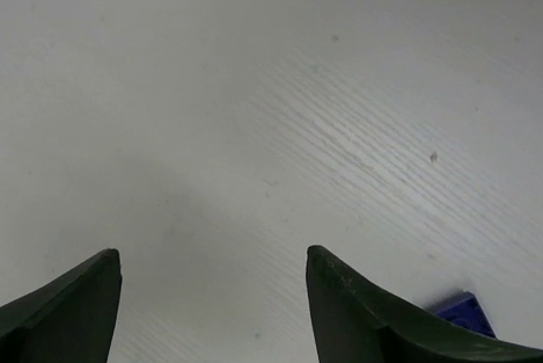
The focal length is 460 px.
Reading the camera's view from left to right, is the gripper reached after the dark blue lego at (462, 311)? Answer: No.
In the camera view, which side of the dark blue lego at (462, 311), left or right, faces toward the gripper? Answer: Left.
